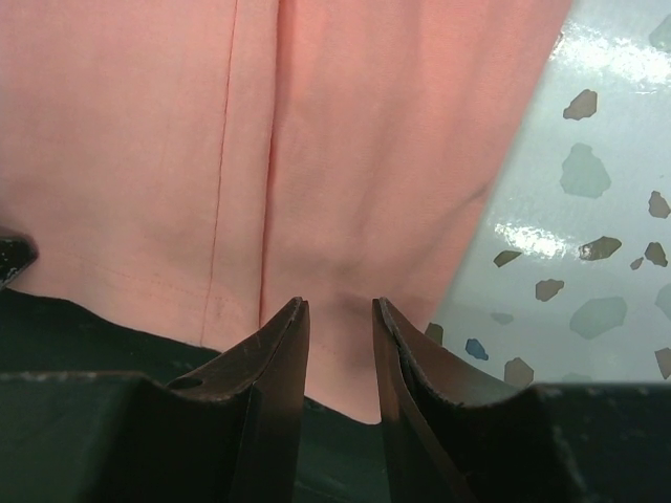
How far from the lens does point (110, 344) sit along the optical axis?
0.684ft

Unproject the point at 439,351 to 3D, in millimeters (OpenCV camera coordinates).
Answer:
(22, 21, 94)

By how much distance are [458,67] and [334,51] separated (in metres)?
0.042

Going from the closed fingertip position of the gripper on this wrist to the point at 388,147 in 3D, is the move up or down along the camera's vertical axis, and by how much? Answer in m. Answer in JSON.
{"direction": "up", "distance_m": 0.057}

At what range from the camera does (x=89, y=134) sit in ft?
0.549

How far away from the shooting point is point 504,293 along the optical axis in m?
0.162

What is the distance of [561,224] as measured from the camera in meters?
0.149

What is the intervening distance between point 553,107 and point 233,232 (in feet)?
0.411

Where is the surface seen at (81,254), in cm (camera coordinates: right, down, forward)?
(-11.8, -0.2, 18.4)

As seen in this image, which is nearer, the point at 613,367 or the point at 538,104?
the point at 538,104

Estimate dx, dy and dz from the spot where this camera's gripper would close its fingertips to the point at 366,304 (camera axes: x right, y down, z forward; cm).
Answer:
(1.1, 0.1, 2.0)

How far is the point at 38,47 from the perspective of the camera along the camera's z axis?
0.527 ft

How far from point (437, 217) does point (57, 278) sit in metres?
0.173

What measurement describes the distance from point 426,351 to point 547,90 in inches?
3.98

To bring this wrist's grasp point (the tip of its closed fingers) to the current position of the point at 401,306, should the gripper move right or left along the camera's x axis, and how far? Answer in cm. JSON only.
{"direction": "right", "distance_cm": 2.4}

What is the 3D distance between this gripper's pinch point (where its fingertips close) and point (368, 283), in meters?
0.021

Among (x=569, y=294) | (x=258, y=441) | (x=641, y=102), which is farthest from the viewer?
(x=569, y=294)

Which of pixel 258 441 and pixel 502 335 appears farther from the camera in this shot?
pixel 502 335

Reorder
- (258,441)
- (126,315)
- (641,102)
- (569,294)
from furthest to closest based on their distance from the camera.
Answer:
(126,315) > (569,294) > (641,102) > (258,441)

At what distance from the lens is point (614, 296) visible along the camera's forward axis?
0.153m

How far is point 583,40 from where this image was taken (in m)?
0.130

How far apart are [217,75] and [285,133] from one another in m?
0.033

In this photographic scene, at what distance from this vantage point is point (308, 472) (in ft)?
0.672

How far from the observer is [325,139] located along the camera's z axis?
0.151 m

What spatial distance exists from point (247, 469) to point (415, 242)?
0.108 m

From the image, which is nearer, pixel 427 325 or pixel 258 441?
pixel 258 441

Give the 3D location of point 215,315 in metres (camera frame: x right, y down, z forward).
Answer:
(-0.055, 0.025, 0.178)
